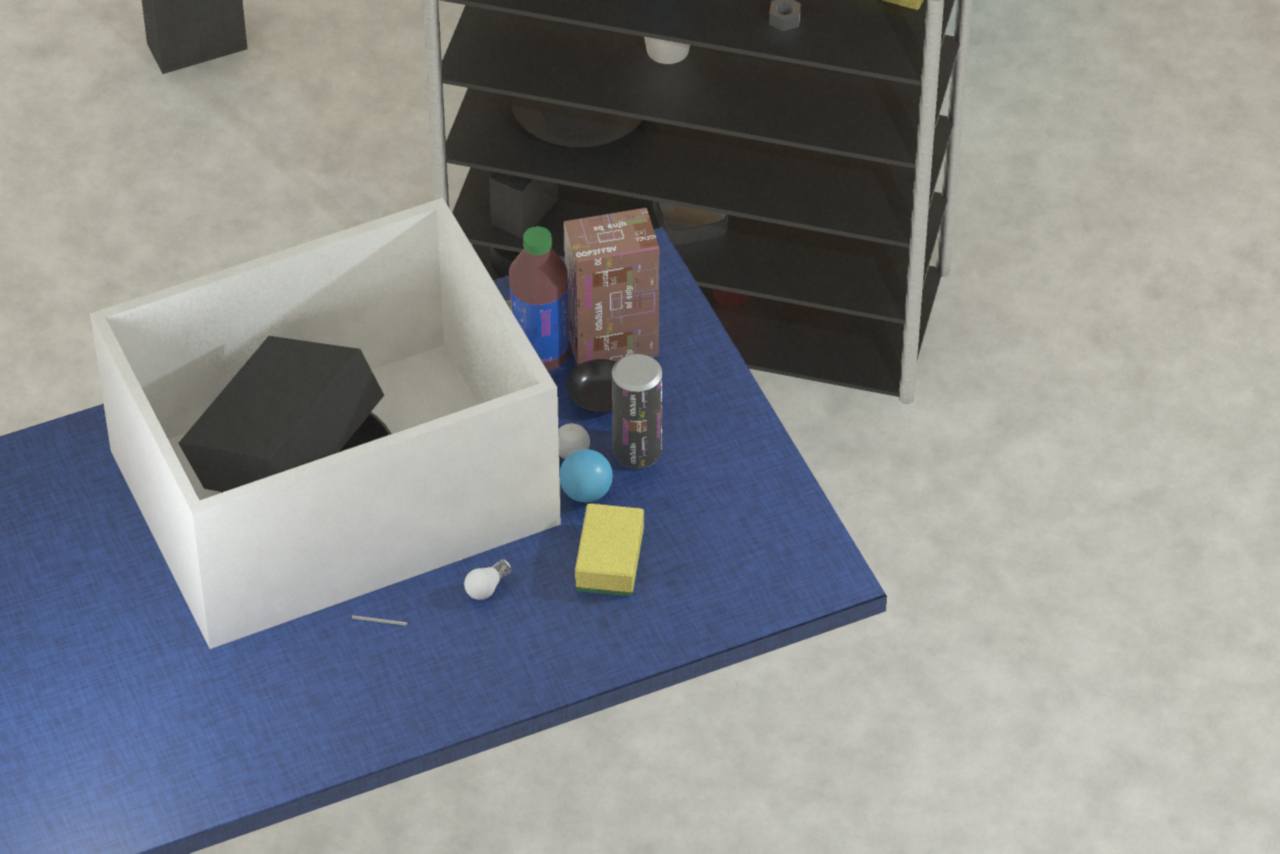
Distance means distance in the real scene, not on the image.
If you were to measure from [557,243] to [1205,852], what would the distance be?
1.25 m

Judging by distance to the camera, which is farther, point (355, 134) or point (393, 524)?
point (355, 134)

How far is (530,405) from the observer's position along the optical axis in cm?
419.5

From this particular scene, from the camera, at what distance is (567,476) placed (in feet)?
14.26

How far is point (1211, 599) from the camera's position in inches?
214.81

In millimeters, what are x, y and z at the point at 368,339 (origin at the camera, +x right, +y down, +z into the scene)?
(-297, -96, 4462)

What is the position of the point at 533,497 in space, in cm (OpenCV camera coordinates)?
(-11.2, 7.4, 430.5)

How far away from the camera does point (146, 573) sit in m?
4.32

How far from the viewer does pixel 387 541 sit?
4250 millimetres

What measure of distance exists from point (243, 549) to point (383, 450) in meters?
0.18

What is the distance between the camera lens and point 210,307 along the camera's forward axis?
4.32 metres

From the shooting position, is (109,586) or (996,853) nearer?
(109,586)

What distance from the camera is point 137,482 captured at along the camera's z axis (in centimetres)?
433.2

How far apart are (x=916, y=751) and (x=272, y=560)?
1354 mm

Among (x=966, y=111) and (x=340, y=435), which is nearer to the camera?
(x=340, y=435)

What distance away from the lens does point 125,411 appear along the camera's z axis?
13.961 ft

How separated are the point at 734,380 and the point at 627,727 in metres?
0.94
